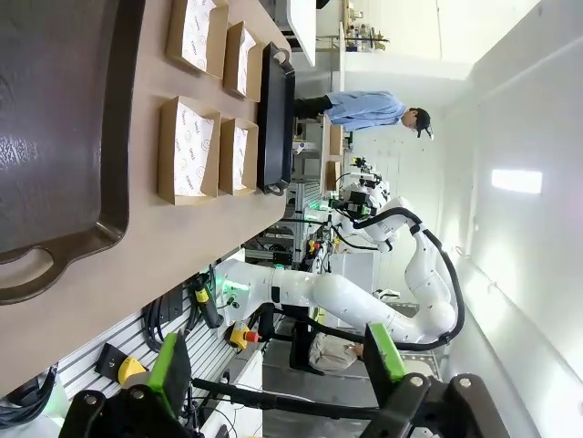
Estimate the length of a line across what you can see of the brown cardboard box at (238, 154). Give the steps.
Real span ≈ 15.4 cm
Endpoints: (237, 194), (240, 119)
Span in the image = √((240 - 237)² + (194 - 119)²) = 75 px
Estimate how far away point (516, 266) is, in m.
2.568
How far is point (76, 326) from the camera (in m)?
0.282
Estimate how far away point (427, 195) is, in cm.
467.9
